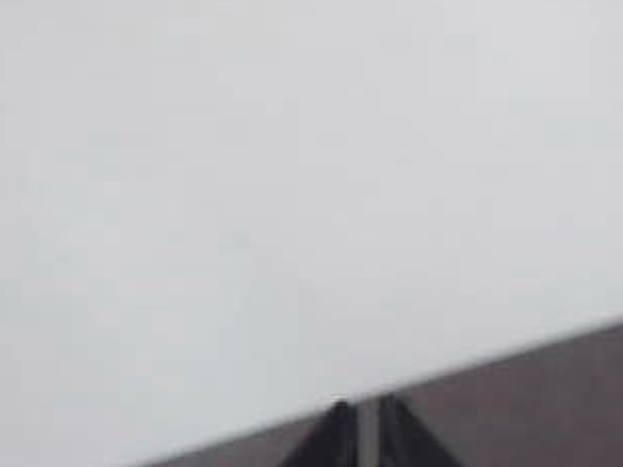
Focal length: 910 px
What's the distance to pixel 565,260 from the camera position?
about 723 millimetres
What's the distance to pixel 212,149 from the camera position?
about 740 millimetres
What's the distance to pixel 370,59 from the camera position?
about 707 millimetres
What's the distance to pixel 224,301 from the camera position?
about 772 millimetres
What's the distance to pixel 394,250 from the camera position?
about 740 millimetres
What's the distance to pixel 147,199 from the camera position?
about 757 millimetres
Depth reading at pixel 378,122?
about 717 millimetres
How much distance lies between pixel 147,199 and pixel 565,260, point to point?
about 342 millimetres
